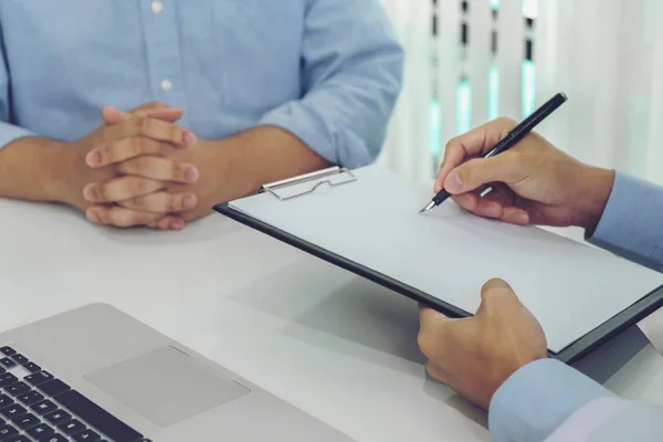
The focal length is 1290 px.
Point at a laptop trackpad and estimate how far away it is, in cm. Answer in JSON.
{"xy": [166, 386], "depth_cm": 85.4}
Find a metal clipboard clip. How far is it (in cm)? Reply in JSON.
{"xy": [312, 178], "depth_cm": 104.0}
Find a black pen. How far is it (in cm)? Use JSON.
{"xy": [509, 139], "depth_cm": 105.0}
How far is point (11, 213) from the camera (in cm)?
113.5
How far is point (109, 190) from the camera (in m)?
1.091
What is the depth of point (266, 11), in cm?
127.0
